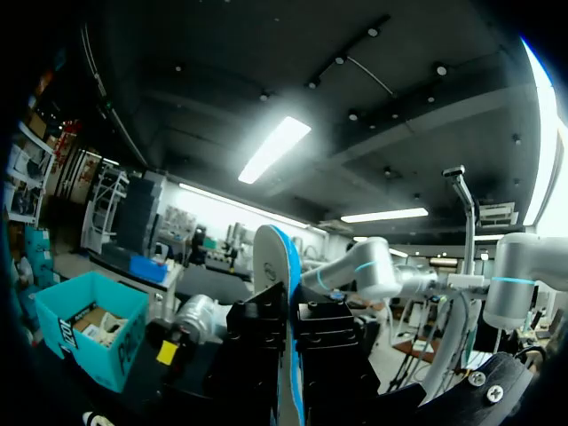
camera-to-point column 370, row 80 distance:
1.5 m
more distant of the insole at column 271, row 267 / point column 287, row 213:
point column 287, row 213
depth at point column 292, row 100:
2.1 m
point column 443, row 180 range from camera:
2.5 m
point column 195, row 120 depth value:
2.6 m
